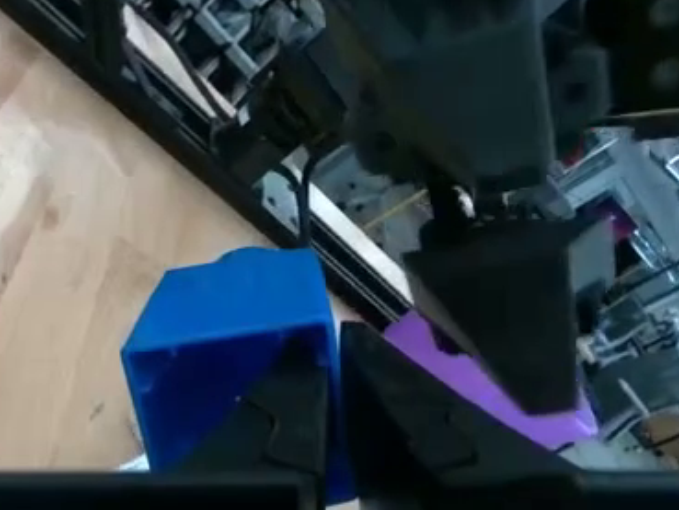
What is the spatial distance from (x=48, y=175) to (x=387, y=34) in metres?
0.27

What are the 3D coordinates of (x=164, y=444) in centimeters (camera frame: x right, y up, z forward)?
(-2.9, -3.2, 9.7)

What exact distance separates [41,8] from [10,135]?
0.401ft

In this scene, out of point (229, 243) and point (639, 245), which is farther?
point (639, 245)

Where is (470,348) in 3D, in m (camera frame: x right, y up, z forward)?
(0.031, -0.022, 0.148)

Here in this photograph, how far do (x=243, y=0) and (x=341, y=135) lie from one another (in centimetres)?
159.4

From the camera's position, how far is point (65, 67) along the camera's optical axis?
405 mm

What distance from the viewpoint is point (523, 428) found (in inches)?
18.94

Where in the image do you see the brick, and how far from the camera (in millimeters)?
(221, 361), 96 millimeters

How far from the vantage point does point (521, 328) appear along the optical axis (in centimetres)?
14.5

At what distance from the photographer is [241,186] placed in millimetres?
496

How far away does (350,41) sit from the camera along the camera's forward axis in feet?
0.43

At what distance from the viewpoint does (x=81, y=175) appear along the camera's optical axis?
1.167 ft

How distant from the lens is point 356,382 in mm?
85

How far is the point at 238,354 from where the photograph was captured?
9.5 cm

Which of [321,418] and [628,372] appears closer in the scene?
[321,418]

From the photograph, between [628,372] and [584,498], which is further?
[628,372]

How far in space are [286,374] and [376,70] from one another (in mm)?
70
